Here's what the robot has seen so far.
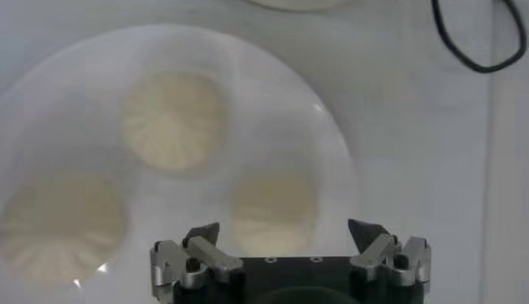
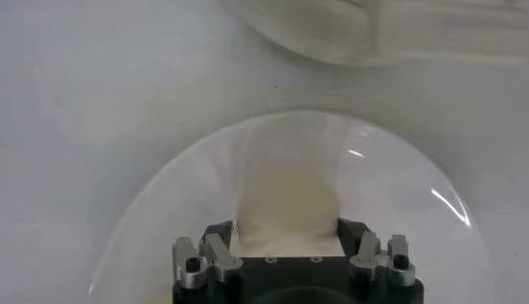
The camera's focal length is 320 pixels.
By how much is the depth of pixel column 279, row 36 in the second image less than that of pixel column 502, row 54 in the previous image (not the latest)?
15.9 cm
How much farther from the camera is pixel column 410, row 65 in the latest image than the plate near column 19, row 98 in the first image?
5.1 cm
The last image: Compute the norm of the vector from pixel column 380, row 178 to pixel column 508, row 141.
14.2 cm
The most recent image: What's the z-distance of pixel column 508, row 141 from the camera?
28.9 cm
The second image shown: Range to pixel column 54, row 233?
23.3 cm
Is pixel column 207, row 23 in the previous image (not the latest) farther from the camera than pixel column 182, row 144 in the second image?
Yes
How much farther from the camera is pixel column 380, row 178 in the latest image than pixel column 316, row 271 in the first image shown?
10.4 cm
